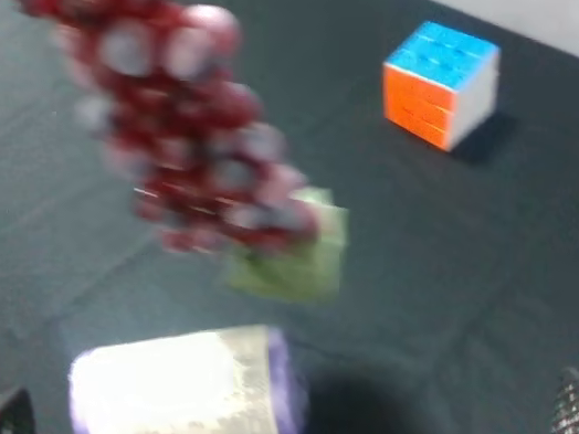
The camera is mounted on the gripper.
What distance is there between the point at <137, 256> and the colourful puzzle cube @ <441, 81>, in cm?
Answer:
That's roughly 23.3cm.
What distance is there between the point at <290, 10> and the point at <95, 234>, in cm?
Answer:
That's roughly 26.1cm.
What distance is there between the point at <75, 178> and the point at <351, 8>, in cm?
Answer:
That's roughly 27.0cm.
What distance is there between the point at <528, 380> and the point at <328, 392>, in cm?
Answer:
That's roughly 10.9cm.
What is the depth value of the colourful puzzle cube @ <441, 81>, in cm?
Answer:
Close to 43.1cm.
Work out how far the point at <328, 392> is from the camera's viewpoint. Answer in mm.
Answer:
Maybe 381mm.
